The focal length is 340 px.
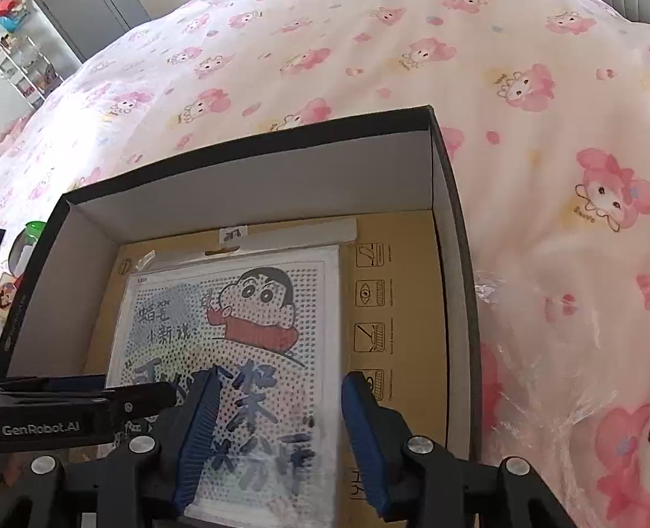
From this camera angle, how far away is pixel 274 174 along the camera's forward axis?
205 millimetres

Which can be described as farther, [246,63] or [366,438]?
[246,63]

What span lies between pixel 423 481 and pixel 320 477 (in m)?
0.094

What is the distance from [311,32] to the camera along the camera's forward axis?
0.484 metres

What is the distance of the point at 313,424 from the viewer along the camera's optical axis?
0.505ft

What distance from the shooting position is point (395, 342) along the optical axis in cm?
18.7

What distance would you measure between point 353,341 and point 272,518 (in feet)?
0.349

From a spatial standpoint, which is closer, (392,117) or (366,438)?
(366,438)

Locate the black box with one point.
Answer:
(450,255)

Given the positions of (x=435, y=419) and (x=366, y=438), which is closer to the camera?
(x=366, y=438)

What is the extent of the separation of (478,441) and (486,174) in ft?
0.702

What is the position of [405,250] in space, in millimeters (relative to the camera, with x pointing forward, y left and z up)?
(215, -51, 9)

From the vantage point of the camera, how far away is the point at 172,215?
24.4 cm

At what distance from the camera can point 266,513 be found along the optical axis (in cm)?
13.2

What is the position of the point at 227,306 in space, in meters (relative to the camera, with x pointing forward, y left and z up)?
(0.196, 0.058, -0.025)

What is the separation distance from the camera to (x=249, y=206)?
0.235m

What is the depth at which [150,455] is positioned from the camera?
0.209 ft

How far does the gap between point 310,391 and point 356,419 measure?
7.2cm

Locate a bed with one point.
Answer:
(561, 133)
